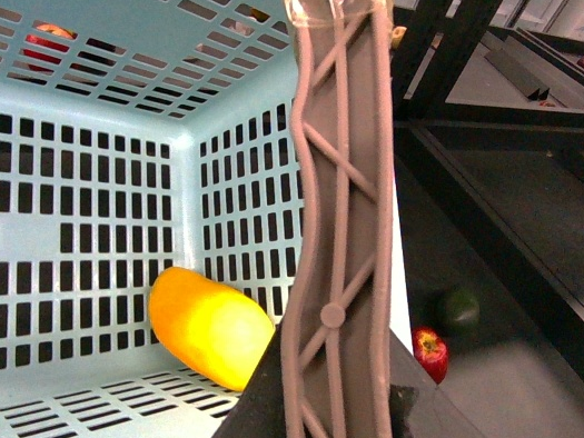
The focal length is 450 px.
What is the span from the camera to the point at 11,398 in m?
0.26

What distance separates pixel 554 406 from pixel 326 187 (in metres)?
0.77

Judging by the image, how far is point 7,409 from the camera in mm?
244

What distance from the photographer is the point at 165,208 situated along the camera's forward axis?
0.36 metres

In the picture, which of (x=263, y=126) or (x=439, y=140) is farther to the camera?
(x=439, y=140)

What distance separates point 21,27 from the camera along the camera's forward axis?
0.784 ft

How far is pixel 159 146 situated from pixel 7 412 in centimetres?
21.2

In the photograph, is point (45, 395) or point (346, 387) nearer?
point (346, 387)

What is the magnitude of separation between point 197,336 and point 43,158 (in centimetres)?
16.7

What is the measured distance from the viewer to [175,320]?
0.986 feet

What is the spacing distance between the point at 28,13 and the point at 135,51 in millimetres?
58

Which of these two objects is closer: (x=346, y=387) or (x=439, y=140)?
(x=346, y=387)

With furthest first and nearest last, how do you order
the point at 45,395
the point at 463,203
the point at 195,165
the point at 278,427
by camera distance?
the point at 463,203 > the point at 195,165 > the point at 45,395 > the point at 278,427

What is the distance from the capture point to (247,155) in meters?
0.32

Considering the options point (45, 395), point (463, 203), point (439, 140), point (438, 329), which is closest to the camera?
point (45, 395)

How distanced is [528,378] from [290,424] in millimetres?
761

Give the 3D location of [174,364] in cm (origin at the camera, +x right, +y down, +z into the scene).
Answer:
(-8.7, 10.7, 32.4)

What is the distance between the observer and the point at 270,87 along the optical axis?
0.982 feet

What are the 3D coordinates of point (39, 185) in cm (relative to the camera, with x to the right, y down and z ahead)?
(-17.6, -2.4, 30.5)

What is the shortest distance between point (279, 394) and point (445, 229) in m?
0.91

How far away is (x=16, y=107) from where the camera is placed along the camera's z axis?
30.1 cm

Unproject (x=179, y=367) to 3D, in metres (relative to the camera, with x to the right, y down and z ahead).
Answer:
(-0.083, 0.109, 0.325)

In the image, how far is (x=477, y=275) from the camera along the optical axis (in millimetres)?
838
